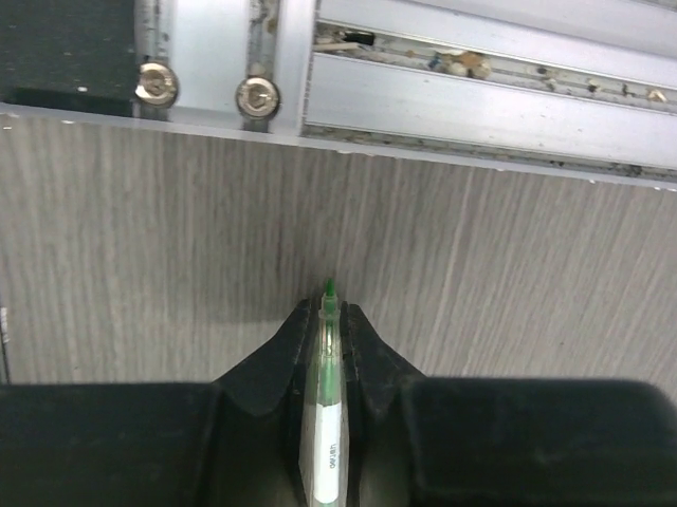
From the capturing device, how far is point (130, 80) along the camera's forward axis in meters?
0.125

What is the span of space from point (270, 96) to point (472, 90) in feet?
0.223

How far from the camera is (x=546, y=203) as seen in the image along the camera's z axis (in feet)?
0.528

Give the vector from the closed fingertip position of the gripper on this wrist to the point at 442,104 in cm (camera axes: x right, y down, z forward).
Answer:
(3.9, -6.9, 0.3)

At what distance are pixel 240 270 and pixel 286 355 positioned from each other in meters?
0.053

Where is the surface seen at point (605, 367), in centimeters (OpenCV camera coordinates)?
(12.0, 5.1, 20.4)

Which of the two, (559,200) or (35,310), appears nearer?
(35,310)

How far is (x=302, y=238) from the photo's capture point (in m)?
0.142

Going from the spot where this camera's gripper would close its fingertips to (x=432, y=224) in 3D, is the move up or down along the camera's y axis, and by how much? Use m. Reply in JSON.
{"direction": "up", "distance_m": 0.028}

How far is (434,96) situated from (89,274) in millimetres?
120

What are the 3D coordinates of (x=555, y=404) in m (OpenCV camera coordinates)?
(0.016, 0.011, 0.034)

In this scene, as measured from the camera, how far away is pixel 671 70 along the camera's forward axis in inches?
6.79

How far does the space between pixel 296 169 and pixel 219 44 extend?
41 mm

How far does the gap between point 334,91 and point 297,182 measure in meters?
0.032

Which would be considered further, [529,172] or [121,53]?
[529,172]

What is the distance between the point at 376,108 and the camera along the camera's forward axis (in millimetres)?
147

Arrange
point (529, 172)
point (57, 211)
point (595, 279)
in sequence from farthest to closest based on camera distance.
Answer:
1. point (595, 279)
2. point (529, 172)
3. point (57, 211)

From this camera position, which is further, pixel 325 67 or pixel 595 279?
pixel 595 279

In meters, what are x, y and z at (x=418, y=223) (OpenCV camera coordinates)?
(0.026, -0.010, 0.151)

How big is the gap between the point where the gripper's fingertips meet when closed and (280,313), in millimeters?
15

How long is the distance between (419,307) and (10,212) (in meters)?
0.128

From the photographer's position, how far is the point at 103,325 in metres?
0.137

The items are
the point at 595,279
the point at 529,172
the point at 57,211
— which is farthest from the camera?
the point at 595,279

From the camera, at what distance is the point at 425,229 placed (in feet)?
0.501

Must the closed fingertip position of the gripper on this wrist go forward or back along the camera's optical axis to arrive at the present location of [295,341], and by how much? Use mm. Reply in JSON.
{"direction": "back", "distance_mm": 45}

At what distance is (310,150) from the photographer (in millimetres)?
133

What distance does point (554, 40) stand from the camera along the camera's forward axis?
0.514ft
